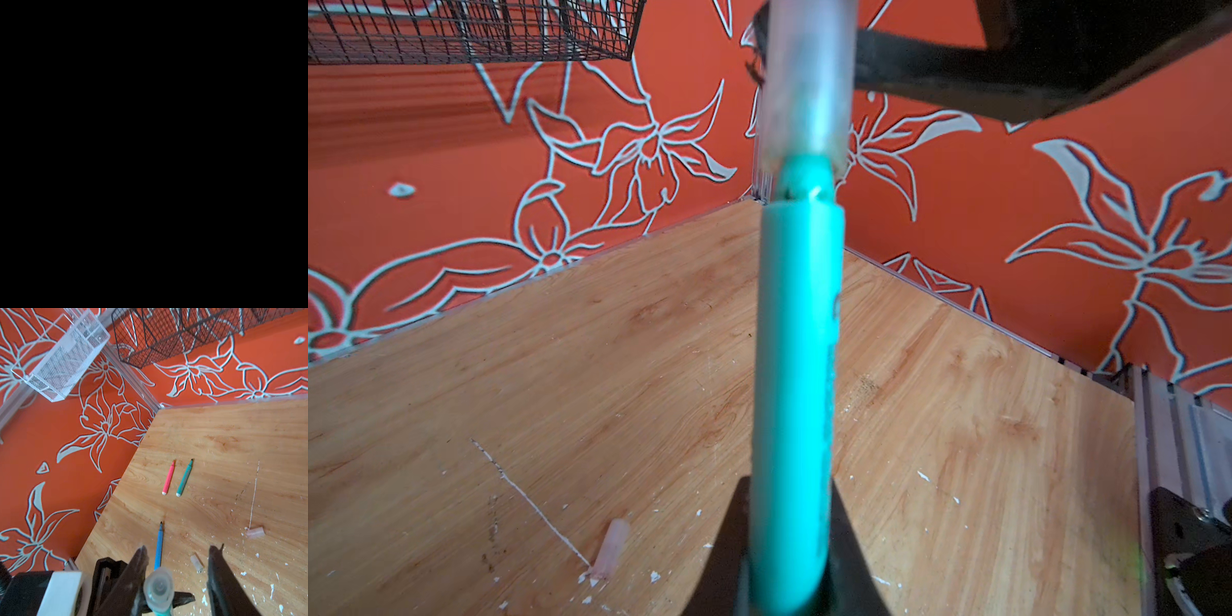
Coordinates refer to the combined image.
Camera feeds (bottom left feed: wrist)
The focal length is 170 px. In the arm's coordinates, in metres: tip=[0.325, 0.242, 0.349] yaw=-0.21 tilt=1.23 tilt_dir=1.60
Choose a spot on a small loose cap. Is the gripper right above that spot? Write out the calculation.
Small loose cap: at (197, 562)
Spot straight below the gripper: (279, 592)
Error right in the image: about -0.157 m
Error up in the image: about 0.059 m
Image right, in the arm's axes = (cos(yaw), sin(yaw)) = (cos(-0.21), sin(-0.21)) = (0.978, -0.208)
Image up, in the arm's axes = (-sin(yaw), cos(yaw)) = (0.208, 0.978)
Move = error right * image right + error up * image up = -0.157 * (0.978, -0.208) + 0.059 * (0.208, 0.978) = (-0.141, 0.090) m
Target = tip + move = (0.325, 0.242) + (-0.141, 0.090) = (0.184, 0.332) m
Length of the move = sqrt((-0.141)^2 + 0.090^2) = 0.167 m
Lined up (within 0.02 m)? 0.167 >= 0.02, so no
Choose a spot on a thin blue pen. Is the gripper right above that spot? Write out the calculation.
Thin blue pen: at (159, 545)
Spot straight below the gripper: (279, 592)
Error right in the image: about -0.265 m
Error up in the image: about 0.108 m
Image right, in the arm's axes = (cos(yaw), sin(yaw)) = (cos(-0.21), sin(-0.21)) = (0.978, -0.208)
Image up, in the arm's axes = (-sin(yaw), cos(yaw)) = (0.208, 0.978)
Move = error right * image right + error up * image up = -0.265 * (0.978, -0.208) + 0.108 * (0.208, 0.978) = (-0.237, 0.161) m
Target = tip + move = (0.325, 0.242) + (-0.237, 0.161) = (0.088, 0.403) m
Length of the move = sqrt((-0.237)^2 + 0.161^2) = 0.287 m
Lined up (within 0.02 m)? 0.287 >= 0.02, so no
